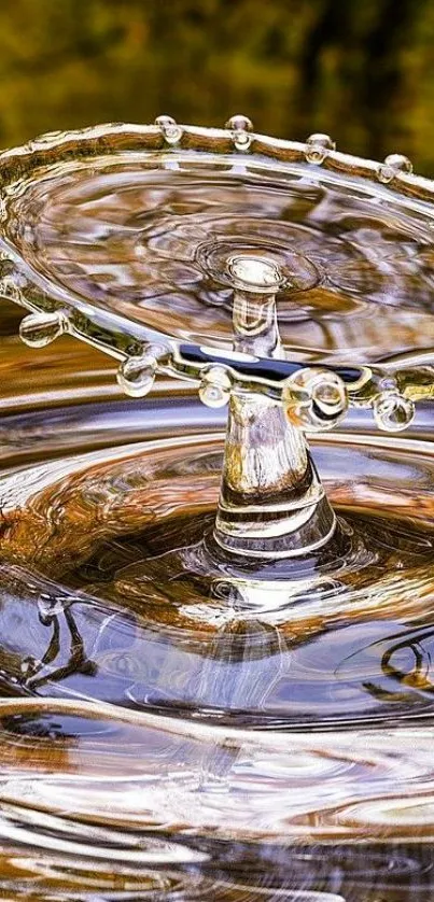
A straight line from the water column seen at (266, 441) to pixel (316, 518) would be 0.008 m long.
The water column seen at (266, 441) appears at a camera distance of 0.163 m.
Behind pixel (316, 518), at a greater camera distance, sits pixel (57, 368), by 0.037 m.
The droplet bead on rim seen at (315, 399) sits 0.136 m from the camera.
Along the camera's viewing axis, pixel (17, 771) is 0.138 m out.
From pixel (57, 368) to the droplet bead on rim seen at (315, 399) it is 0.071 m.
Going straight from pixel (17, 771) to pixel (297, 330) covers 0.037 m.
